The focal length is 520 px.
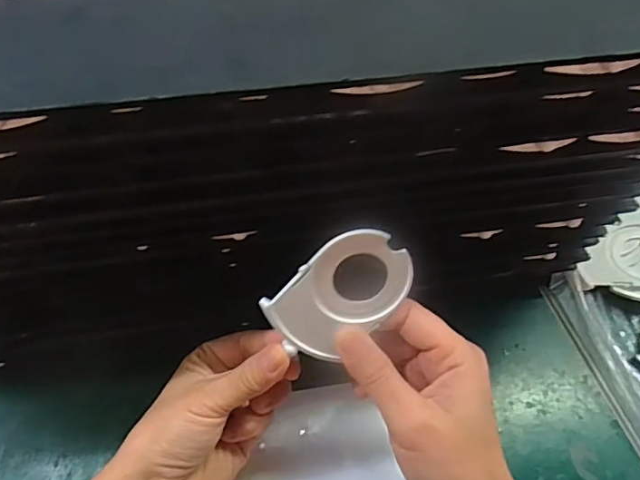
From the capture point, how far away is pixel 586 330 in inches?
16.95

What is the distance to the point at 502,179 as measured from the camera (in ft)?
1.079

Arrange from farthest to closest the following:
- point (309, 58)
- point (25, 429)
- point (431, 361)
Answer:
1. point (25, 429)
2. point (431, 361)
3. point (309, 58)

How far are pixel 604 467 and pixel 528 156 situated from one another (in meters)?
0.217

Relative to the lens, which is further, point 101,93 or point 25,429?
point 25,429

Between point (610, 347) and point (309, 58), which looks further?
point (610, 347)

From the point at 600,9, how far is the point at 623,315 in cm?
25.7

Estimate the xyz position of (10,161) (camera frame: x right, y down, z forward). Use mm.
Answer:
(-146, -37, 230)

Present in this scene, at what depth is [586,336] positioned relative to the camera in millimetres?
428

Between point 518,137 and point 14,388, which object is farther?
point 14,388

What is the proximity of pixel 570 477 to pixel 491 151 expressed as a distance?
0.225 metres

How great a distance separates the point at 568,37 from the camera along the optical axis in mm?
265

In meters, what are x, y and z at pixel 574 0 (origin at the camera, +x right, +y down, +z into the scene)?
(0.135, -0.130, 0.290)

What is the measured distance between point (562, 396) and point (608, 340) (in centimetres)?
6.4

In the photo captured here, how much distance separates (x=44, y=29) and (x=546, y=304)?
0.411m

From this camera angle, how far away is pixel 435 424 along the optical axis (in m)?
0.266

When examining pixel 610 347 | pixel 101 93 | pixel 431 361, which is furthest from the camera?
pixel 610 347

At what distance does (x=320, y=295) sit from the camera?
0.278 m

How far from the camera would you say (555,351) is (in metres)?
0.422

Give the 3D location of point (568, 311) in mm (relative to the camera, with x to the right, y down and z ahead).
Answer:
(194, 55, 437)

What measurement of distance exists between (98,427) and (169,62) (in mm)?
261

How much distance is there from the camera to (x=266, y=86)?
0.735ft

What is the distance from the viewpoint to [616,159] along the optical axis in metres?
0.333
